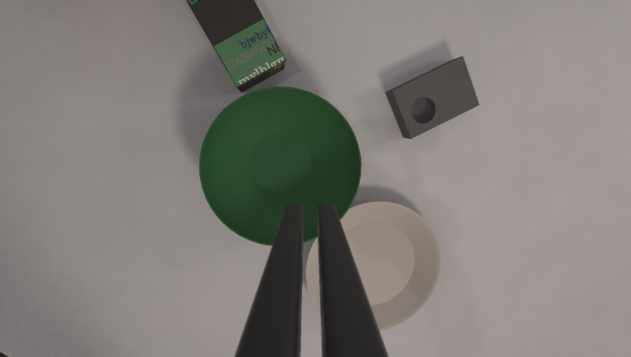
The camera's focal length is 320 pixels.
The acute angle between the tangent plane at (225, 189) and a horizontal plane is 48 deg.
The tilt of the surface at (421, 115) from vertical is 90 deg.
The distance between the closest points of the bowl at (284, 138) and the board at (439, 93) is 6 centimetres.
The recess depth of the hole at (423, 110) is 1 centimetre.
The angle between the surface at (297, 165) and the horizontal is 0 deg.
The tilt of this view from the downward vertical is 13 deg.
